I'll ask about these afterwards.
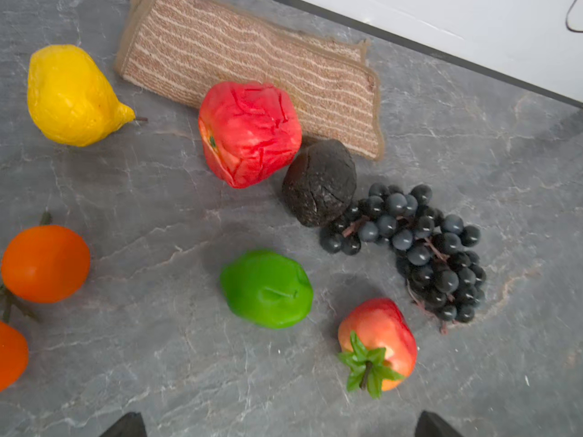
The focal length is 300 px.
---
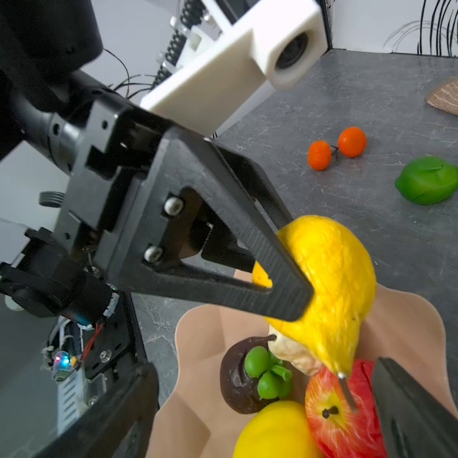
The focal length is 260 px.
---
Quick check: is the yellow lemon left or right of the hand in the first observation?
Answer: left
